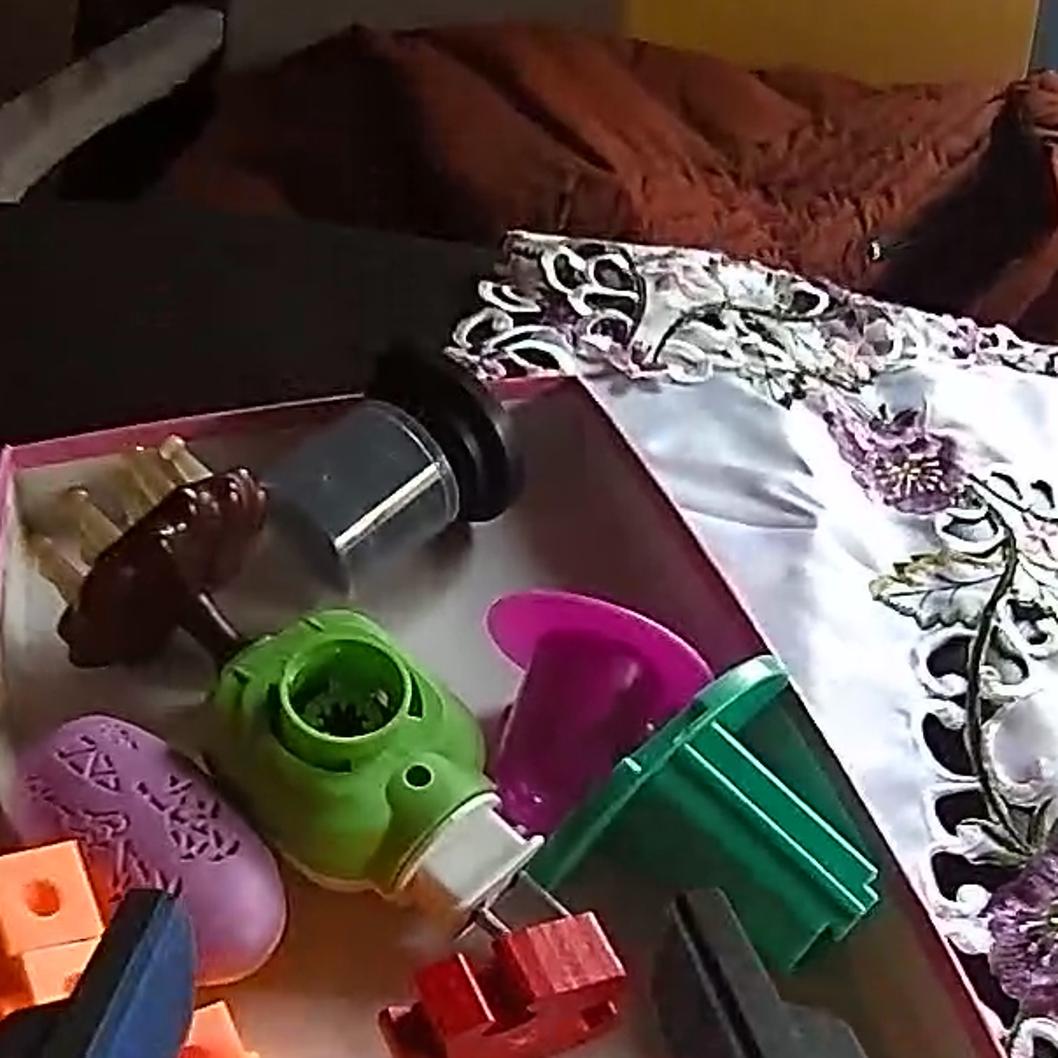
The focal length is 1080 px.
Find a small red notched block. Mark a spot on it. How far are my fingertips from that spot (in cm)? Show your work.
Where the fingertips would meet: pixel (419, 905), depth ≈ 13.1 cm
Small red notched block: pixel (547, 987), depth ≈ 18.7 cm
Forward = object depth − fingertip depth = 18.7 − 13.1 = 5.6 cm
Right of the fingertips ≈ 2.3 cm
Down from the fingertips ≈ 3.1 cm
Distance = √(forward² + right² + down²) = √(5.6² + 2.3² + 3.1²) = 6.8 cm
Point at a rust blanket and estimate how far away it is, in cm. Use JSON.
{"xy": [1015, 204], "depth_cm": 62.5}
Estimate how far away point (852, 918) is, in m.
0.195
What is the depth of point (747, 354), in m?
0.425
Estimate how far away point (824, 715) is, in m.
0.286
